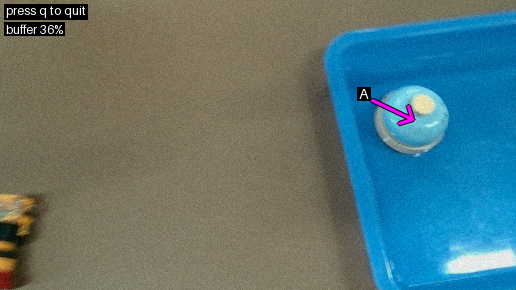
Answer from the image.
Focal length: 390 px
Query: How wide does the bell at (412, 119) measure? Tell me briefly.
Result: Measured across, the bell at (412, 119) comes to 6.3 cm.
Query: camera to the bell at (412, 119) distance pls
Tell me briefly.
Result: The camera is separated from the bell at (412, 119) by 34.3 cm.
